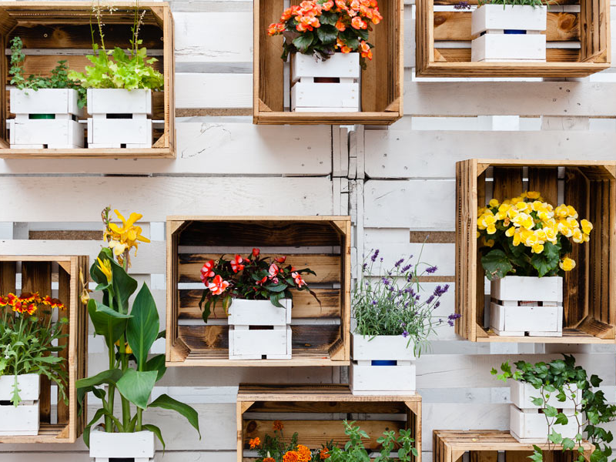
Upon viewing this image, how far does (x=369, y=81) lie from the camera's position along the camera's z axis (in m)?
2.32

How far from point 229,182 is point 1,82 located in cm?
86

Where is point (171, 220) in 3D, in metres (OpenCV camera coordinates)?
(-0.44, -0.03, 2.04)

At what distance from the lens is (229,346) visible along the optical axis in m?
2.11

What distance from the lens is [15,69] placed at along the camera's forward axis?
2.13 meters

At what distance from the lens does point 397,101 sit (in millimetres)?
2101

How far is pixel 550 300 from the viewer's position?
2102 millimetres

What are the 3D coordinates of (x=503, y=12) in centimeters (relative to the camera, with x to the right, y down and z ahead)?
(65, -73, 213)

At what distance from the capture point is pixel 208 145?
231 centimetres

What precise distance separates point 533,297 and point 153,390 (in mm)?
1390

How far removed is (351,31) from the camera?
2087 mm

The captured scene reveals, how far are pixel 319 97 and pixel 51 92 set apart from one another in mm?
882

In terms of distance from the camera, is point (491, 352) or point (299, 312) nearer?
point (299, 312)

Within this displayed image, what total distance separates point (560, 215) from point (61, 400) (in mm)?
1816

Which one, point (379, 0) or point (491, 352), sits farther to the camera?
point (491, 352)

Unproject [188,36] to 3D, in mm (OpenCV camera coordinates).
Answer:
(-435, -706, 2320)

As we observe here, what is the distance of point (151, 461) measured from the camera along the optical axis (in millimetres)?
2094

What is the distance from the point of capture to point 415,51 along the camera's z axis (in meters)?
2.33

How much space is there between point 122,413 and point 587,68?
1.95 meters

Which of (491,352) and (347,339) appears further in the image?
(491,352)

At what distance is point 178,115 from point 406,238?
3.13 ft
